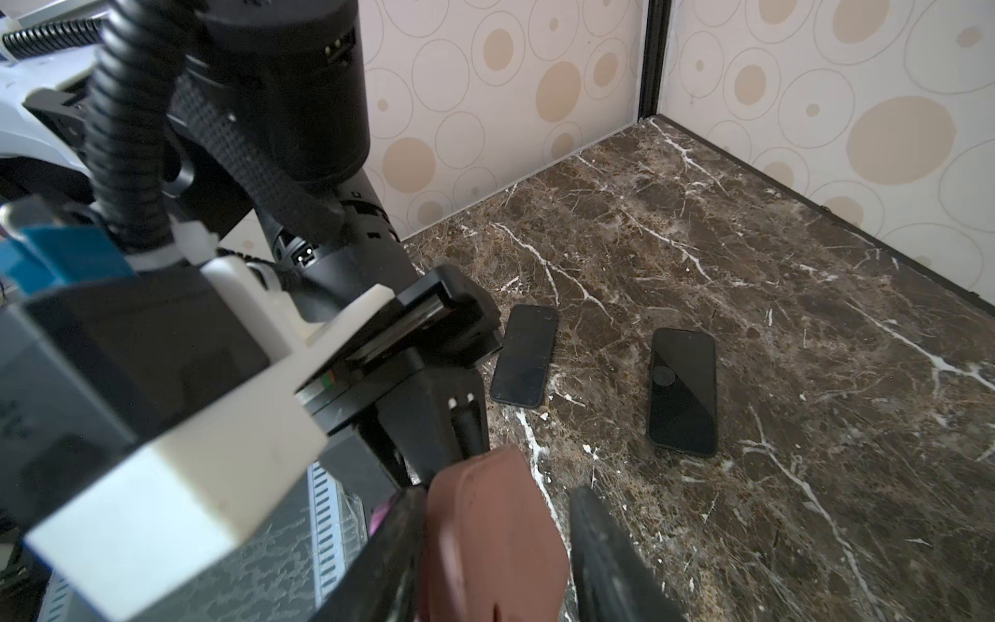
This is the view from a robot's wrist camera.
Can you tell me how I should move the hand, sideways, vertically and forward or back, to get to the phone case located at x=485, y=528? 0.2 cm to the left, 0.7 cm down and 0.1 cm back to get there.
The black phone: left or right of the hand? Hmm, right.
Tell me the along-axis distance from the gripper's tips to the black phone. Looks like 35.3 cm.
